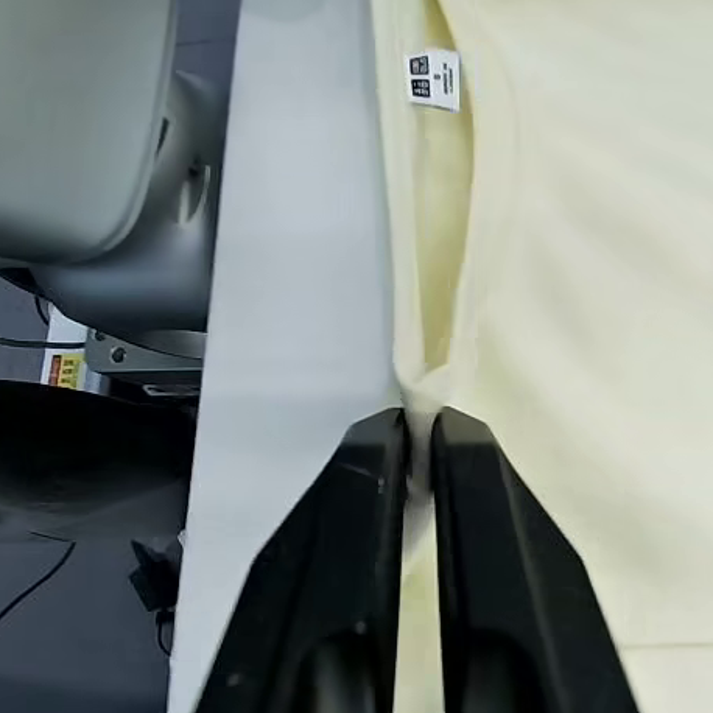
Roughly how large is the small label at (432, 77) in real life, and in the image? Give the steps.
Real size ≈ 1.9 cm
Edges: (432, 50), (432, 106)
Size in pixels = 106 - 50 = 56 px
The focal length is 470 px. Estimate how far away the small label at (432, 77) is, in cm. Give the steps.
Distance from the camera = focal length × real size / size in pixels = 470 × 1.9 / 56 = 15.9 cm
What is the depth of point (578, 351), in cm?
13.8
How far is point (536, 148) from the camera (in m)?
0.153
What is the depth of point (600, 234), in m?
0.146
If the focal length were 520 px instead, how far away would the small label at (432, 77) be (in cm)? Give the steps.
Distance from the camera = focal length × real size / size in pixels = 520 × 1.9 / 56 = 17.6 cm
